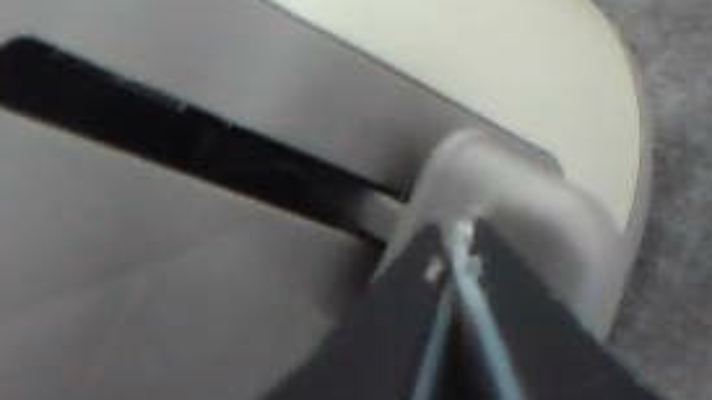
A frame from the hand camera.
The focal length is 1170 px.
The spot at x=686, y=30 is 0.000 m above the work surface.
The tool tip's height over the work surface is 0.094 m.
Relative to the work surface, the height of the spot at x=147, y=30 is 0.128 m.
